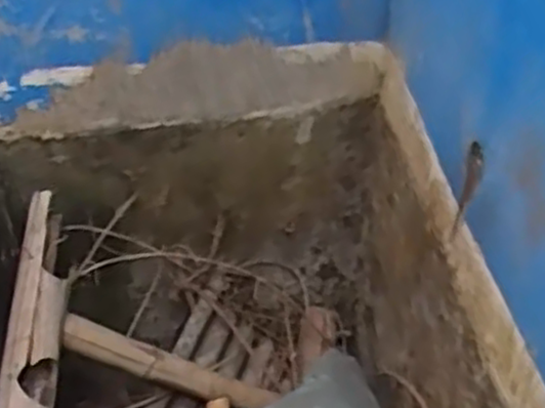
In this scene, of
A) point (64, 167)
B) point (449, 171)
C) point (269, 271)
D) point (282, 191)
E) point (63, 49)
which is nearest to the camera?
point (449, 171)

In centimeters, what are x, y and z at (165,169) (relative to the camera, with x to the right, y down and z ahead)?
(-18.1, -5.8, 131.3)

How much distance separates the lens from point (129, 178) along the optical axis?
131.6 centimetres

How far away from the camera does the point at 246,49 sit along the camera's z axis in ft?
3.856

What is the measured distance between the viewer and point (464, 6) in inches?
36.65

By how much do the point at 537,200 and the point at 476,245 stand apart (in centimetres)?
19.3

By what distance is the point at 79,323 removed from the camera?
3.750ft

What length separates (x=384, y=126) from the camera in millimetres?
1313

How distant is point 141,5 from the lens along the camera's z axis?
3.622 ft

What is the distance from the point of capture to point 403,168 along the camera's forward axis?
47.18 inches

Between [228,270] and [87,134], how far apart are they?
419 millimetres

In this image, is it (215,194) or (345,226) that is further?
(345,226)

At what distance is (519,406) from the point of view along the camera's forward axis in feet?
2.820

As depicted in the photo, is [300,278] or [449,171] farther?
[300,278]

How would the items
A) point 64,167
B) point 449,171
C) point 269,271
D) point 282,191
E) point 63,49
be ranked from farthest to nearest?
point 269,271 > point 282,191 > point 64,167 > point 63,49 > point 449,171

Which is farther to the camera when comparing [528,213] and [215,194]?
[215,194]

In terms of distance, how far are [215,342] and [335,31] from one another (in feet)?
2.030

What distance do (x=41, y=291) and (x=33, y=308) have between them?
27 millimetres

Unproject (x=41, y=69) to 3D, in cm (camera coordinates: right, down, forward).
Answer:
(-34.0, -19.9, 113.7)

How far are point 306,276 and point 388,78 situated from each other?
53.0 cm

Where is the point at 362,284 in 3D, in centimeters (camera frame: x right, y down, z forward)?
(18.5, 16.7, 163.2)

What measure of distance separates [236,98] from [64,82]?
0.267m

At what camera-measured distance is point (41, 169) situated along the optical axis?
49.61 inches
